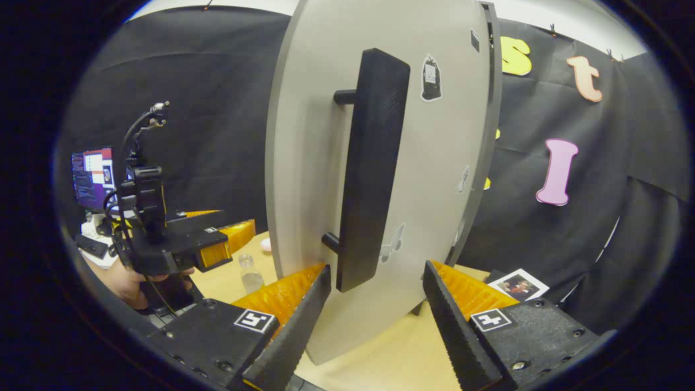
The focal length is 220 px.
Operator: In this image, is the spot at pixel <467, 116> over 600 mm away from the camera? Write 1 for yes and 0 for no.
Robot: 0
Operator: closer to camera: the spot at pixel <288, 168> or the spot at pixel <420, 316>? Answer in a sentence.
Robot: Of the two, the spot at pixel <288, 168> and the spot at pixel <420, 316>, the one nearest the camera is the spot at pixel <288, 168>.
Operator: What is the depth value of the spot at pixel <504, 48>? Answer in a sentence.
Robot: From where the picture was taken, the spot at pixel <504, 48> is about 468 mm away.
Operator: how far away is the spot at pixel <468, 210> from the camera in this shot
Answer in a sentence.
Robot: The camera is separated from the spot at pixel <468, 210> by 344 mm.
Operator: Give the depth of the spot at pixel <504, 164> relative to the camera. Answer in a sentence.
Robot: Measured from the camera, the spot at pixel <504, 164> is 627 mm away.
